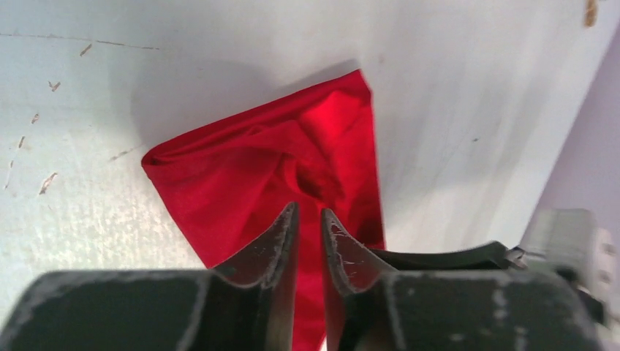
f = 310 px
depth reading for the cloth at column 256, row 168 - 7.4 in
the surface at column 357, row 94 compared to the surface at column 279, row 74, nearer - the surface at column 279, row 74
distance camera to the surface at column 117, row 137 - 5.8 in
